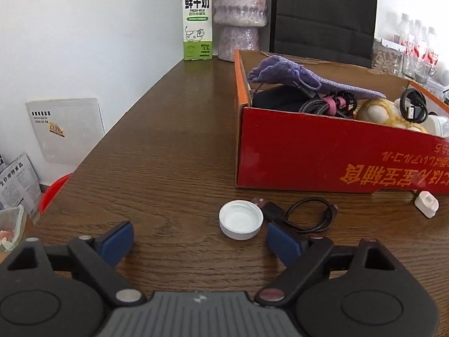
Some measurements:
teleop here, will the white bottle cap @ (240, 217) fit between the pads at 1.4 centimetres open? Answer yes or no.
No.
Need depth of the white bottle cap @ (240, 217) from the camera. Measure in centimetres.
16 centimetres.
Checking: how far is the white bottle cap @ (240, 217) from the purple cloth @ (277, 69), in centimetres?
13 centimetres.
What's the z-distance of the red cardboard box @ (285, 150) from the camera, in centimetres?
17 centimetres.
